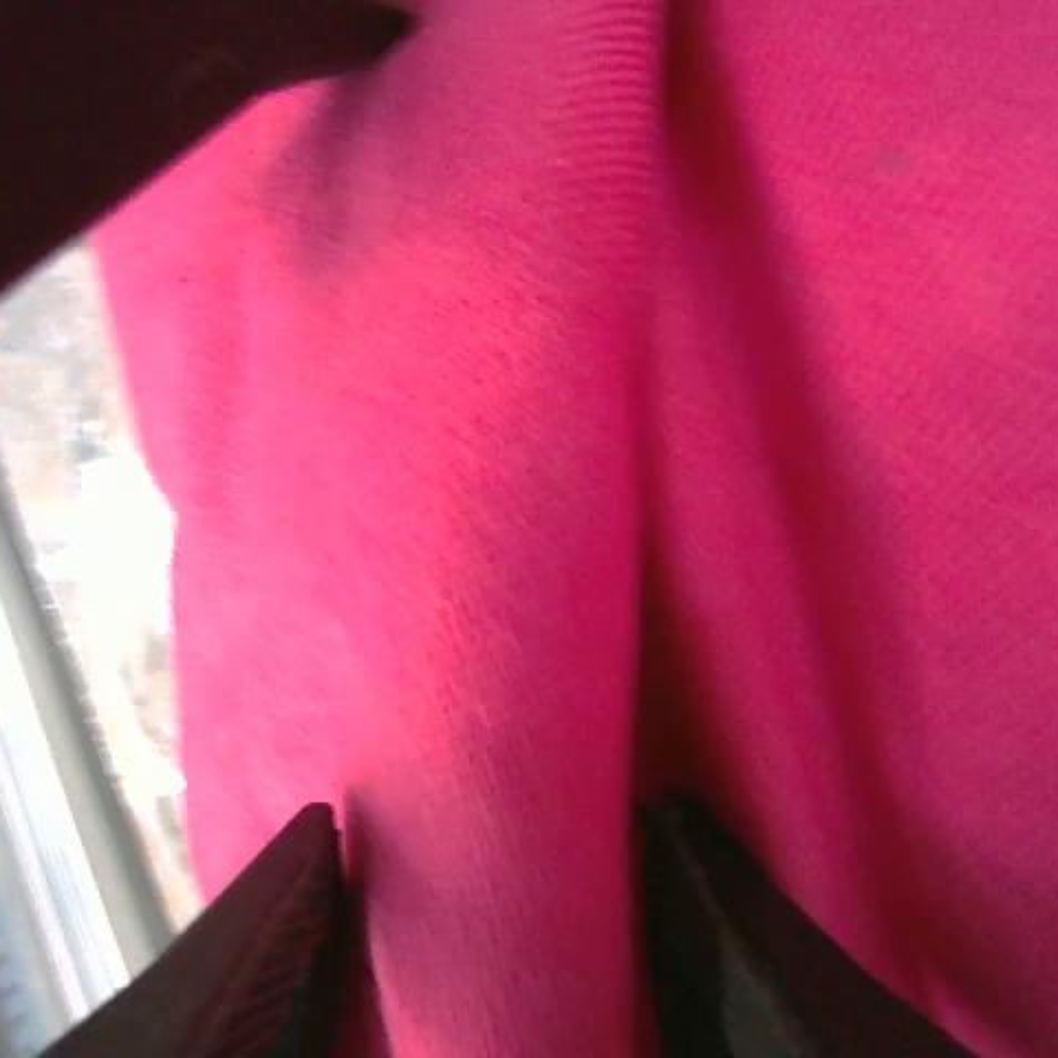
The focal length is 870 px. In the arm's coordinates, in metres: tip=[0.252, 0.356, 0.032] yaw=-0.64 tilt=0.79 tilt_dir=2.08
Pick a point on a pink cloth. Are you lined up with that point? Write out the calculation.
Pink cloth: at (697, 395)
Going straight down, the gripper lands at: (495, 848)
Error right in the image ~ 0.015 m
Error up in the image ~ 0.049 m
Image right, in the arm's axes = (cos(yaw), sin(yaw)) = (cos(-0.64), sin(-0.64)) = (0.802, -0.597)
Image up, in the arm's axes = (-sin(yaw), cos(yaw)) = (0.597, 0.802)
Move = error right * image right + error up * image up = 0.015 * (0.802, -0.597) + 0.049 * (0.597, 0.802) = (0.041, 0.030) m
Goal = tip + move = (0.252, 0.356) + (0.041, 0.030) = (0.293, 0.386) m
Length of the move = sqrt(0.041**2 + 0.030**2) = 0.051 m
Lined up (within 0.02 m)? 0.051 >= 0.02, so no
